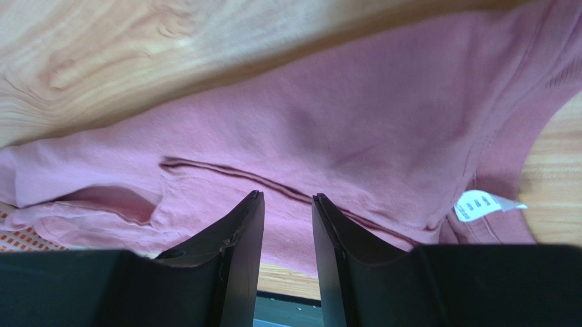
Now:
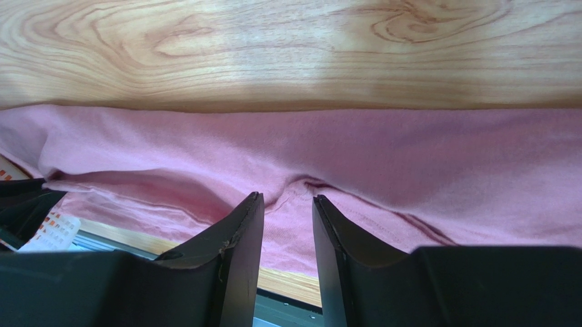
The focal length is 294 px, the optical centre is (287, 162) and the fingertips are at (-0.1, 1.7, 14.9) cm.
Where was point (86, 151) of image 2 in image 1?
[35, 179]
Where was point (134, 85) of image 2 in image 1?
[54, 119]
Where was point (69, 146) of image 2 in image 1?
[22, 177]
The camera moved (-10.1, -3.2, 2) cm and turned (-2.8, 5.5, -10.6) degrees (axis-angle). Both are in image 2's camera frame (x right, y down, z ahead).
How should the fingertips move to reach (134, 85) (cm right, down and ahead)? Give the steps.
Same point in image 1: (54, 119)
Lens distortion: small
With the camera's turn undone = (54, 119) rotated by (2.8, -5.5, 10.6) degrees = (16, 51)
Disparity in x = 16 - 134 = -118 px
Pixels from centre = 16 - 287 = -271 px
Depth = (focal length * move right - pixels from centre * move ahead) / disparity = (294 * (-10.1) - (-271) * 2) / (-118) = (-2969.4 - (-542)) / (-118) = -2427.4 / (-118) = 20.6 cm
Right of the camera = (x - centre x) * depth / focal length = (134 - 287) * 20.6 / 294 = -10.7 cm
Down from the camera = (y - centre y) * depth / focal length = (85 - 162) * 20.6 / 294 = -5.4 cm
From the fingertips = (right, down, depth) - fingertips = (-10.7, -5.4, 20.6) - (-0.1, 1.7, 14.9) = (-10.6, -7.1, 5.7) cm
If I closed now, would that point be between the fingertips? no
